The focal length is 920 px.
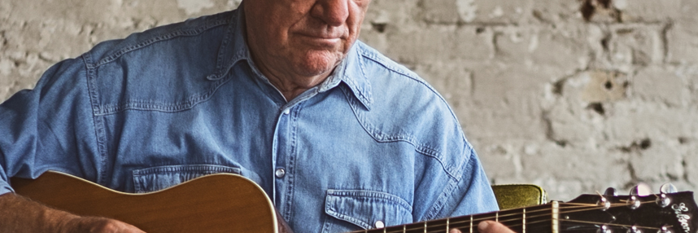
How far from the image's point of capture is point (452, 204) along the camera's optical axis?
2.03 meters

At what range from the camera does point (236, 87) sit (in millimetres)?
2072

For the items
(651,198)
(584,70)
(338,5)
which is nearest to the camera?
(651,198)

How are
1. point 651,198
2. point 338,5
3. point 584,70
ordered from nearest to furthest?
point 651,198, point 338,5, point 584,70

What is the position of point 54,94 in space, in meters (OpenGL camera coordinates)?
(-0.64, 0.05, -2.01)

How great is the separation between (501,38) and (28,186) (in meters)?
1.84

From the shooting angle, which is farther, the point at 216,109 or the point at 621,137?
the point at 621,137

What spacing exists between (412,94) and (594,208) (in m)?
0.63

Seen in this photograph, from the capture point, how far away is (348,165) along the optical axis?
2.03 metres

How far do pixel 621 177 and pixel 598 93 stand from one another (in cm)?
31

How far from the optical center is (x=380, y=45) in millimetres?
3263

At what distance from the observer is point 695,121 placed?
324cm

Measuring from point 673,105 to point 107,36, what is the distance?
2025mm

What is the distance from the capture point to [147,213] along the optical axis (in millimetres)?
1866

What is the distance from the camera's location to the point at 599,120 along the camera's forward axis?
3266mm

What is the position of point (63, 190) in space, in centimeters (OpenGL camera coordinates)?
(-60, -15, -193)

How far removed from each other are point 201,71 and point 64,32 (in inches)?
54.5

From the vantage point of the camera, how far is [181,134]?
2013 mm

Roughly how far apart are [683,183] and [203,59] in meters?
1.93

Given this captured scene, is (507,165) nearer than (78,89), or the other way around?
(78,89)

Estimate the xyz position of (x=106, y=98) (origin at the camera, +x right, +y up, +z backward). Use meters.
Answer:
(-0.53, 0.04, -2.03)

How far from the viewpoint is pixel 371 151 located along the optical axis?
6.69 feet
